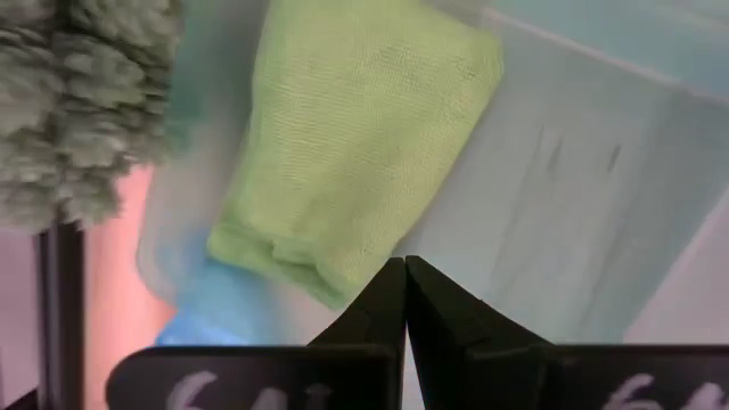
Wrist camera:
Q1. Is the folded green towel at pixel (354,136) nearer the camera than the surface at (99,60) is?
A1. No.

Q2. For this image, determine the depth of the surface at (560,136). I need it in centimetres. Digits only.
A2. 17.8

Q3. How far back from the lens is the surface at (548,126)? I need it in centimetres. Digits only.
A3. 17.8

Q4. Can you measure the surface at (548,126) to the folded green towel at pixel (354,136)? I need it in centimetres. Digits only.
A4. 9.5

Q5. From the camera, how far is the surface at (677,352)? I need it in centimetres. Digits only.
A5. 3.4

